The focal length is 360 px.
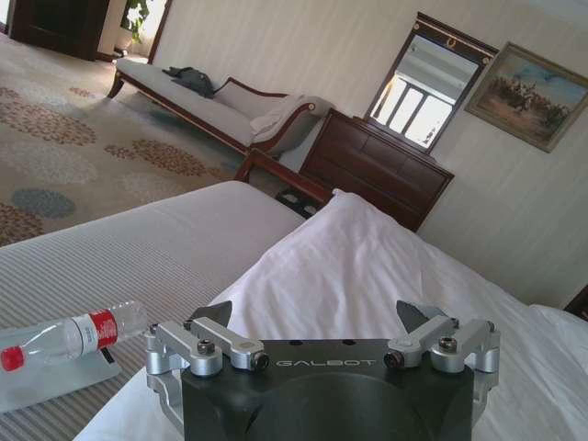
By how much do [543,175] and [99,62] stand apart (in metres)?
4.931

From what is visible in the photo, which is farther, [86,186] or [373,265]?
[86,186]

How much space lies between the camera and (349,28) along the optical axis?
3.336 m

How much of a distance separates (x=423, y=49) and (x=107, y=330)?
3.414 metres

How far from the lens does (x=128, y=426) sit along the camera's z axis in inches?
13.97

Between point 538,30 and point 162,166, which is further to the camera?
point 538,30

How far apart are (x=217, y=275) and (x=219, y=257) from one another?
89 millimetres

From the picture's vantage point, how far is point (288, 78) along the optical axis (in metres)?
3.592

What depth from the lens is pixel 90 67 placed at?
12.853ft

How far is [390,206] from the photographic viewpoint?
3.148 m

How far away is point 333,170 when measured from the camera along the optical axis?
10.549 ft

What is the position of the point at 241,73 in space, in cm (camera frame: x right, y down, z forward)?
(-56.5, -155.4, 371.3)

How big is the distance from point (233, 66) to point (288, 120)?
4.134 ft

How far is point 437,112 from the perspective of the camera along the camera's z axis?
3262mm

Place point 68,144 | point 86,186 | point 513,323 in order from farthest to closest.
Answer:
point 68,144 > point 86,186 > point 513,323

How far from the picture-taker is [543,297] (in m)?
3.375

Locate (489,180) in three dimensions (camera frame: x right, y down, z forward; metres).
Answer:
(1.770, -0.406, 3.298)

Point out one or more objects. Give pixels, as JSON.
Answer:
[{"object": "clear water bottle", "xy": [69, 335]}]
